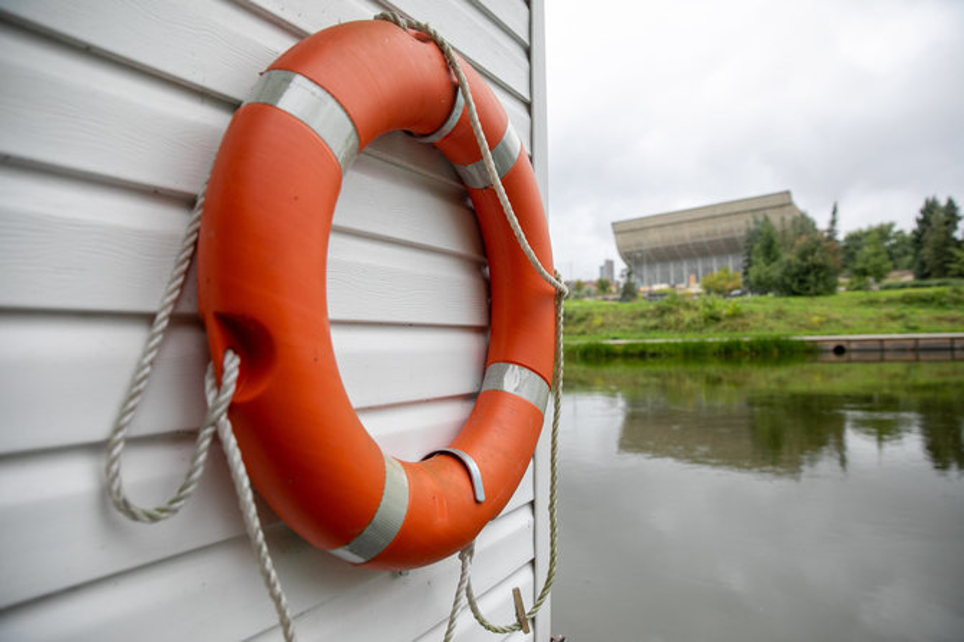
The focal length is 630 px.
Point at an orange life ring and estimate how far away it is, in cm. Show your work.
Location: (294, 298)
Opposite edges: (333, 30), (397, 566)
Size in the image = √((397 - 333)² + (566 - 30)²) = 540 px
True size ≈ 71.0 cm
Distance = focal length × true size / size in the image = 630 × 71.0 / 540 = 82.8 cm
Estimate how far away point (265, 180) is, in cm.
80.2
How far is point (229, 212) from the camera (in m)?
0.795
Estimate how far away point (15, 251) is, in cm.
76.3
